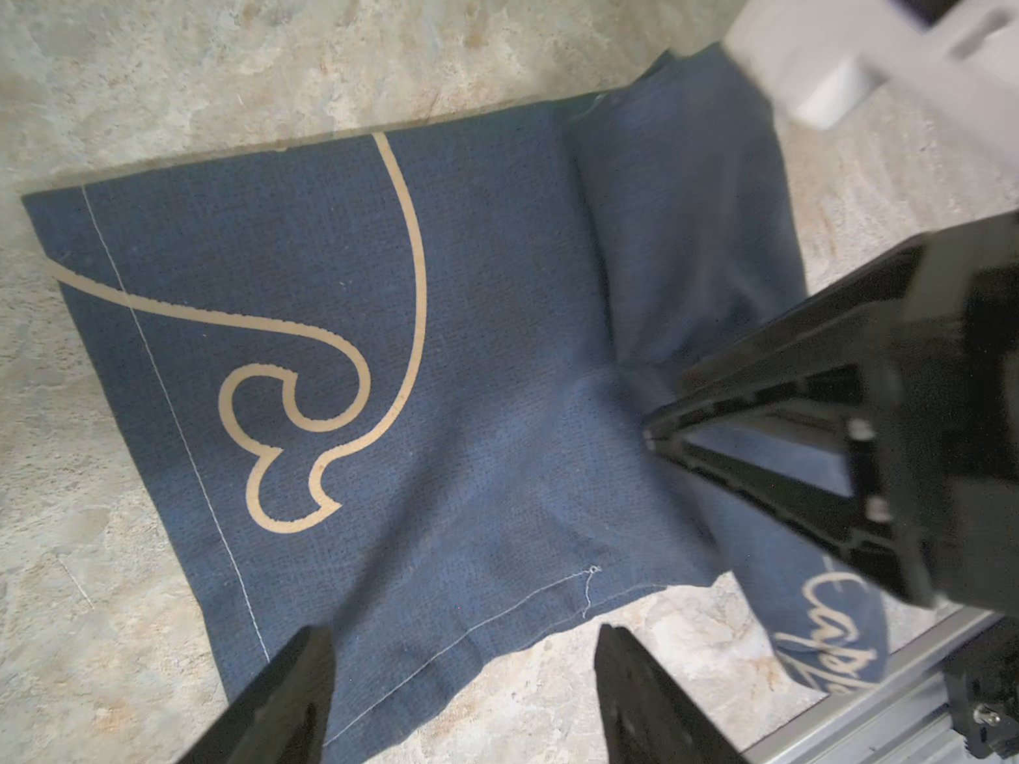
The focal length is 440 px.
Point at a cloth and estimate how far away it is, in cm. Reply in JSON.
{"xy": [390, 327], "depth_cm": 17.9}
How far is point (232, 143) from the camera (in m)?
0.160
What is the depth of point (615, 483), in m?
0.209
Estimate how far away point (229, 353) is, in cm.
16.6
